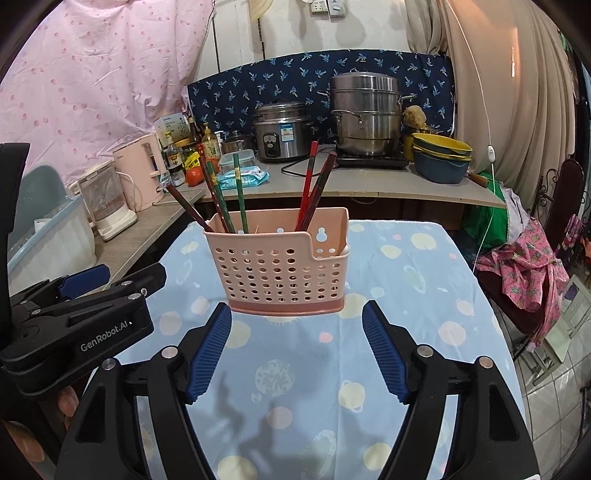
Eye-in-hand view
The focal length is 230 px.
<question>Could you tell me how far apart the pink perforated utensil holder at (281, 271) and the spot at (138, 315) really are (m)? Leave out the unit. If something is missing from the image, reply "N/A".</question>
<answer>0.213</answer>
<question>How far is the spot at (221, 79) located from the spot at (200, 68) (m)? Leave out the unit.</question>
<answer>0.255</answer>
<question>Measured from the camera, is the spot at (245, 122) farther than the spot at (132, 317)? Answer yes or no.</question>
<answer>yes</answer>
